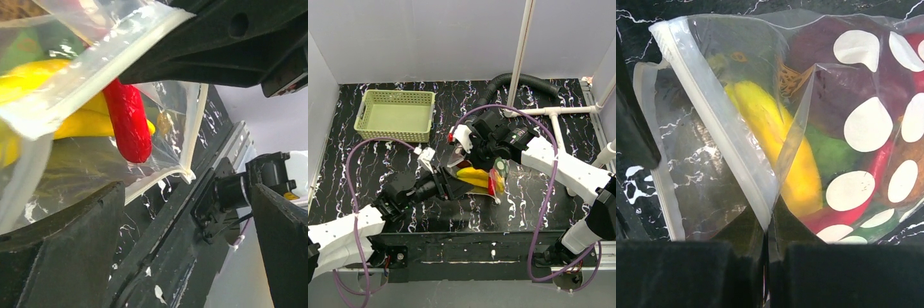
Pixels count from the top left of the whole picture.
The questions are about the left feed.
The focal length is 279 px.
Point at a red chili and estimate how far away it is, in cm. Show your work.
Position in the image: (128, 121)
Endpoints: (112, 125), (145, 116)
Apparent size = √((145 − 112)² + (125 − 116)²) = 34 px
Physical size ≈ 2.9 cm
Distance = focal length × physical size / apparent size = 279 × 2.9 / 34 = 23.8 cm
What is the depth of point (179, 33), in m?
0.120
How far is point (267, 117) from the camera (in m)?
0.726
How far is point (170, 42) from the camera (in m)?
0.124
